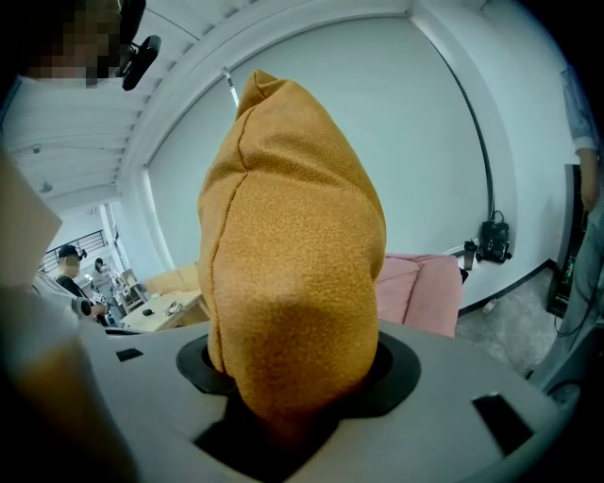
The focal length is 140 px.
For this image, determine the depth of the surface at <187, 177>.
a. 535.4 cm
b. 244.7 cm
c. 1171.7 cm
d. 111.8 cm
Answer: d
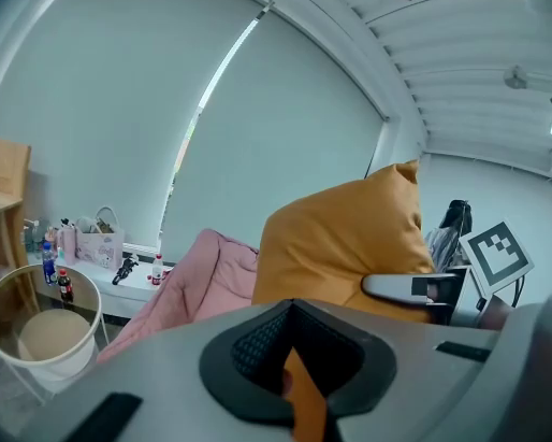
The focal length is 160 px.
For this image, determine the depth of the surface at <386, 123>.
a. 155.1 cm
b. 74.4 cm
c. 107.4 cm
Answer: a
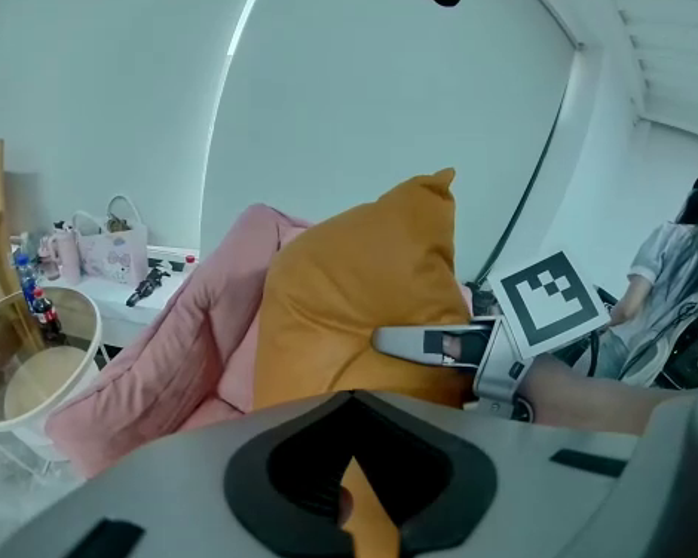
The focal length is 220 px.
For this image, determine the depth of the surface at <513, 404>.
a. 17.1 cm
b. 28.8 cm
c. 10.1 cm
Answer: c
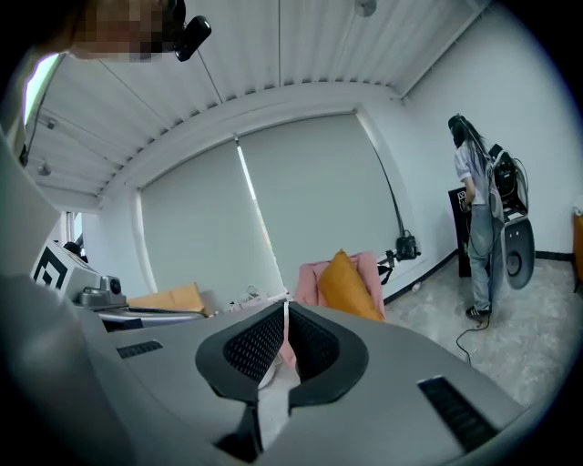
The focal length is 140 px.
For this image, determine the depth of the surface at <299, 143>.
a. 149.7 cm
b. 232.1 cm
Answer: a
